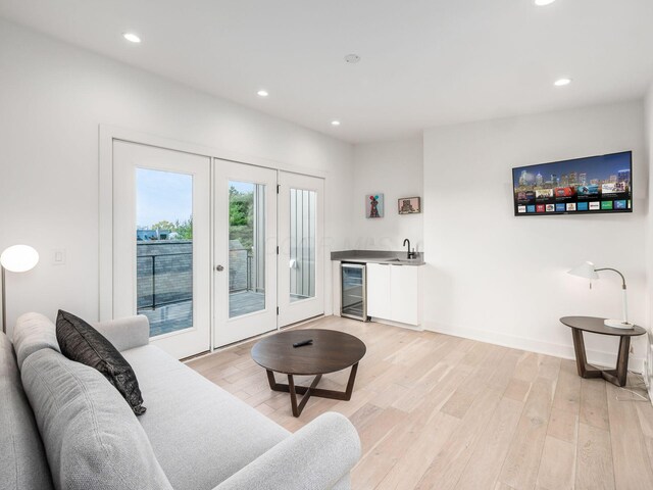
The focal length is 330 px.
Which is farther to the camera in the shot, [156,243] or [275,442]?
[156,243]

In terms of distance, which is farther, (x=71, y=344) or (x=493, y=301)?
(x=493, y=301)

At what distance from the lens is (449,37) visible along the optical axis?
2.27 metres

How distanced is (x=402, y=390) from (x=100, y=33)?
3.51 meters

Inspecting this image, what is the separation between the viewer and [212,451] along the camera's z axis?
1263 millimetres

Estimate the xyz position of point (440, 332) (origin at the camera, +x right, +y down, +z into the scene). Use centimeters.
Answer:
(147, 113, 421)

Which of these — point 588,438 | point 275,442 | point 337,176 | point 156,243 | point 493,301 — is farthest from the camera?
point 337,176

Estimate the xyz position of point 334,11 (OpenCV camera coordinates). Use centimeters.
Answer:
(5, -145, 203)

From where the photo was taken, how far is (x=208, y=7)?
2.01 meters

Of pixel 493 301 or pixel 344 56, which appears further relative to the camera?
pixel 493 301

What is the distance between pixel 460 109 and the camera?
3576 millimetres

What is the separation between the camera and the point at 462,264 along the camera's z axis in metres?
4.05

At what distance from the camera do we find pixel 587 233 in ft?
10.8

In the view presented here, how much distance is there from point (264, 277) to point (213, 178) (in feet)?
4.23

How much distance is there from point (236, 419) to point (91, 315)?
184 cm

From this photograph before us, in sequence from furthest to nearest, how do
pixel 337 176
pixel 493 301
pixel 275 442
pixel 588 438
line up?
1. pixel 337 176
2. pixel 493 301
3. pixel 588 438
4. pixel 275 442

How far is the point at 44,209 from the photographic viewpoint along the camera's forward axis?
92.0 inches

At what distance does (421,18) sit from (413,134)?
8.46ft

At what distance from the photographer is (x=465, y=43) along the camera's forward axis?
2338 mm

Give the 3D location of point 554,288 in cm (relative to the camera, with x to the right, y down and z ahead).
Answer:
(244, 46, 348)

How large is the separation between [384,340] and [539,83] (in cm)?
301

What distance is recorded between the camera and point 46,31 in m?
2.29

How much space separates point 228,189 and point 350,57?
178 cm
